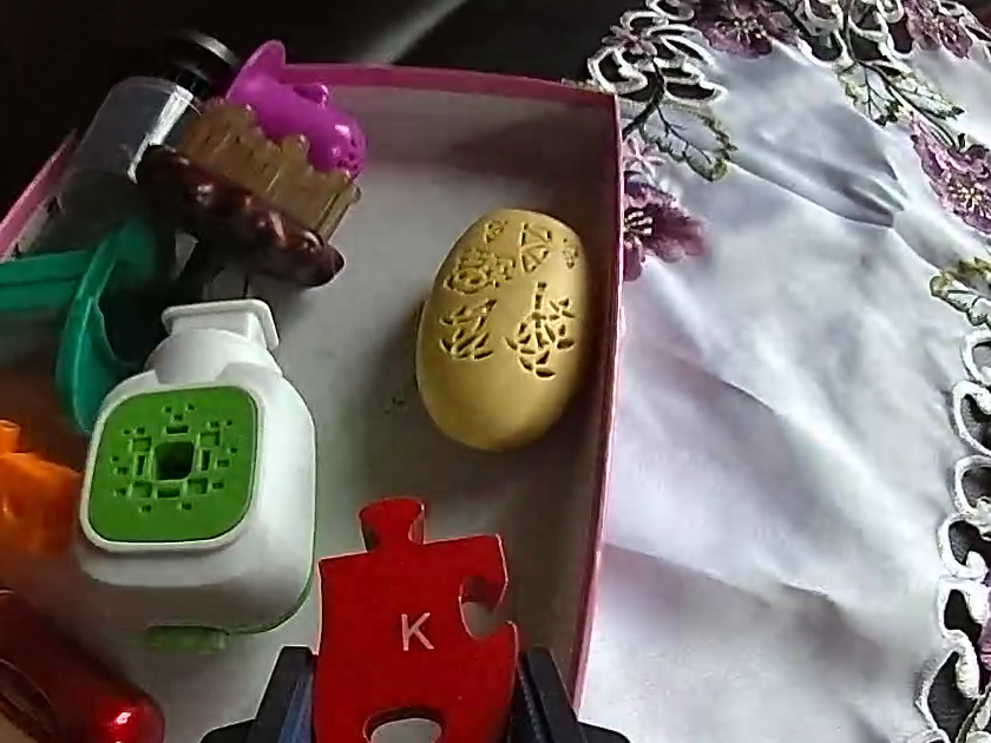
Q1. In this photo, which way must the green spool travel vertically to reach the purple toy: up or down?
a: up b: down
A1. a

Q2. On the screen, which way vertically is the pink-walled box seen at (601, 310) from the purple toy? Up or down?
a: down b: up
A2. a

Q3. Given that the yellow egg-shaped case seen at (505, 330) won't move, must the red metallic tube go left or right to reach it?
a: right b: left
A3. a

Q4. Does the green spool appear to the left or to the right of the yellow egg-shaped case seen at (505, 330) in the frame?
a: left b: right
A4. a

